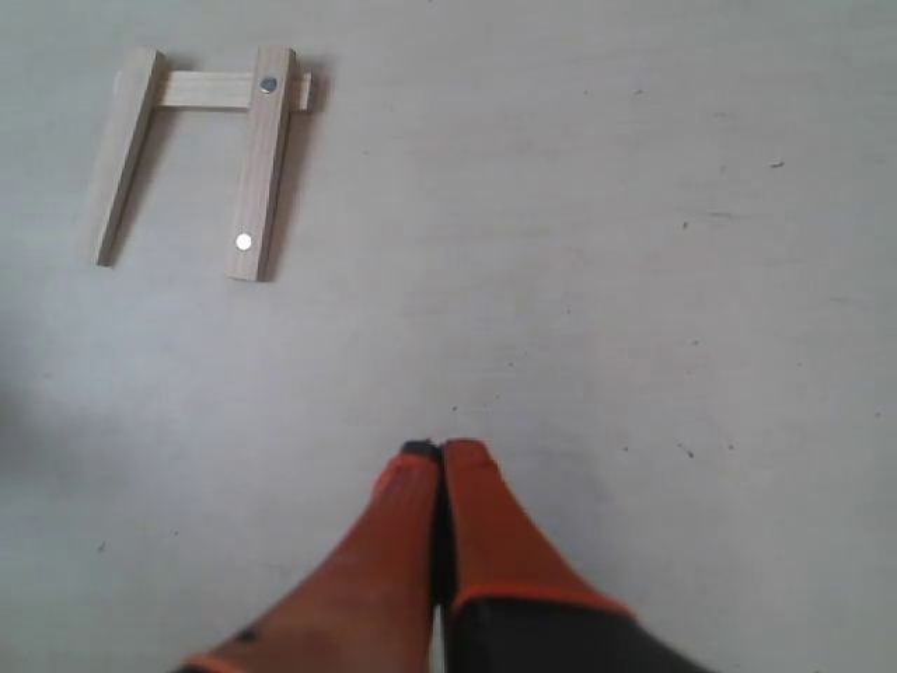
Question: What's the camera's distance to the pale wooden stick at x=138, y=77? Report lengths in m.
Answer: 0.342

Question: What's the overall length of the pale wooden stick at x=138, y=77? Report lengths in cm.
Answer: 10.4

